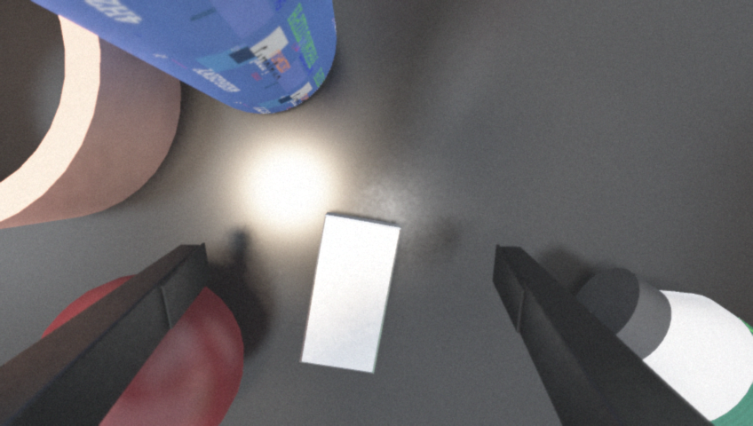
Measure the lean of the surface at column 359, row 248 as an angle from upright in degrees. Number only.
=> 90
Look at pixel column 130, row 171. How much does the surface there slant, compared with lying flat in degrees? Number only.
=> 90
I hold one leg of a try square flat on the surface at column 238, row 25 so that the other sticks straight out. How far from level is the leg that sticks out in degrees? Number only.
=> 0
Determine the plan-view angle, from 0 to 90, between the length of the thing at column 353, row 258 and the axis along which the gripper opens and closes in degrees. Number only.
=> 80
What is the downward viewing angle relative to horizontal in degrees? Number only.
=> 84
